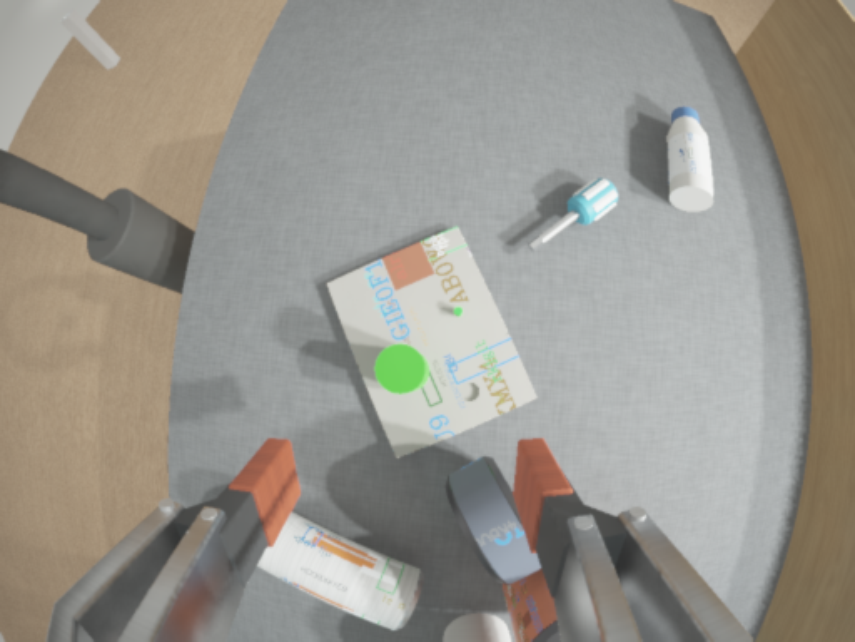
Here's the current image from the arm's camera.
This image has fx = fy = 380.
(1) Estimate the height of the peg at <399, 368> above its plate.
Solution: 5 cm
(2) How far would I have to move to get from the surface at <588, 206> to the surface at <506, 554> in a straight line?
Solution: 25 cm
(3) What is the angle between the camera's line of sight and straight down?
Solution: 10°
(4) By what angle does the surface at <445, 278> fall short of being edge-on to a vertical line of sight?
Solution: 90°
